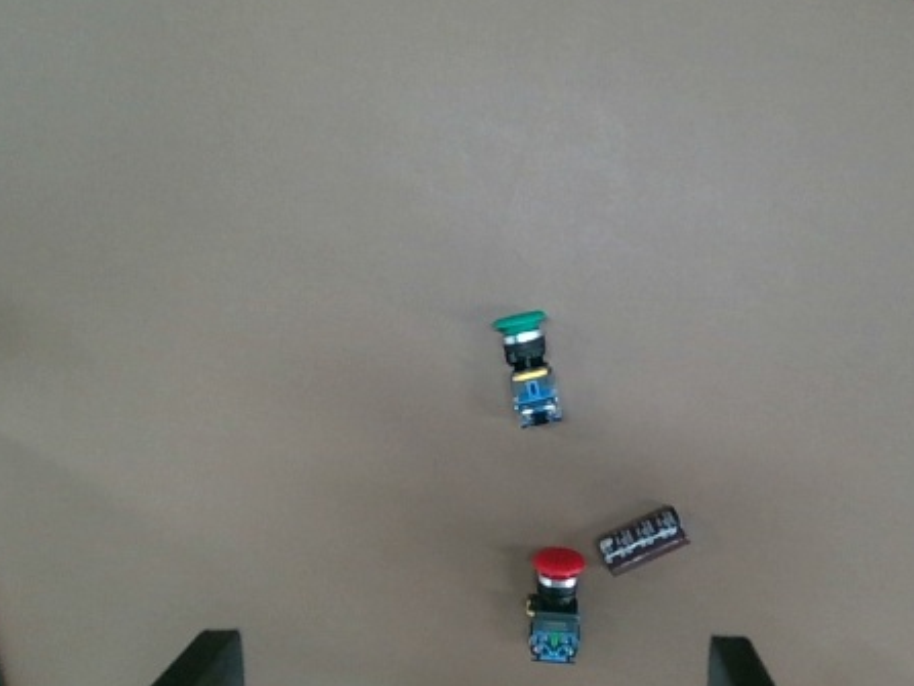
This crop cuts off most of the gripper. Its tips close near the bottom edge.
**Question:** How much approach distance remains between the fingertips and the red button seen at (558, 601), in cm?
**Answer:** 39.0 centimeters

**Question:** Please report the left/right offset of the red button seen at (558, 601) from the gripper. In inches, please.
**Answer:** Right by 1.2 inches

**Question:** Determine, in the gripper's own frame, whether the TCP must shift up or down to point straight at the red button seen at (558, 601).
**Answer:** Down

